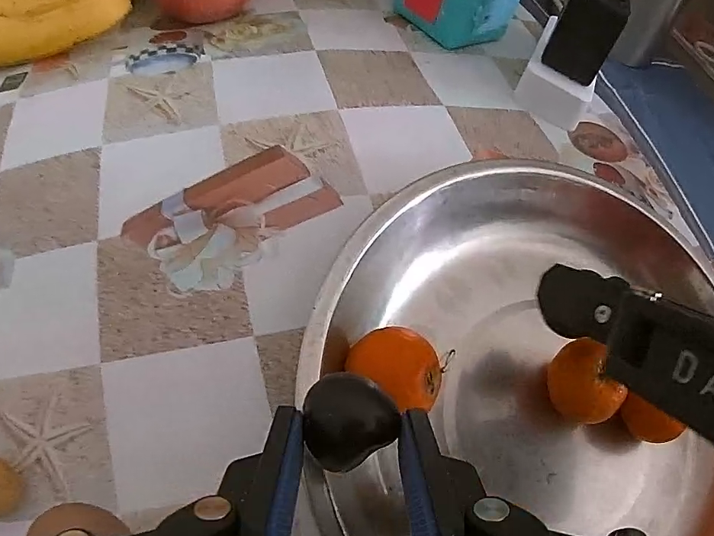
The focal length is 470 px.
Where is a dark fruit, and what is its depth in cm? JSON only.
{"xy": [349, 422], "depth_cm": 11.2}
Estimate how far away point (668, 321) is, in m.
0.068
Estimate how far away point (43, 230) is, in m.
0.195
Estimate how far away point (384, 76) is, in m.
0.270
